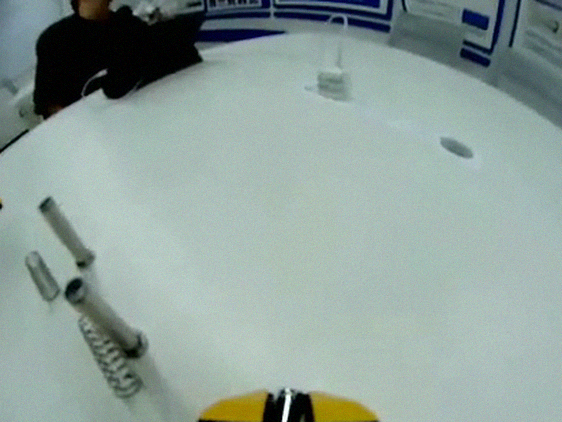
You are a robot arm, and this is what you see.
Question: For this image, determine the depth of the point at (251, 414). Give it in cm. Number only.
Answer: 7.4

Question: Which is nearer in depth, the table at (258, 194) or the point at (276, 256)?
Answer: point at (276, 256)

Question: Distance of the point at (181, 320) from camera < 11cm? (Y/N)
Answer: N

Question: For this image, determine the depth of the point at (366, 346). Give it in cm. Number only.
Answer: 12.5

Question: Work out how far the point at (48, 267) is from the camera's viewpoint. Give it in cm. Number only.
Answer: 16.8

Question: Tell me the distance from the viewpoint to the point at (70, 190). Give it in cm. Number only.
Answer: 23.9

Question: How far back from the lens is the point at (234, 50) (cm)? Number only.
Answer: 64.1

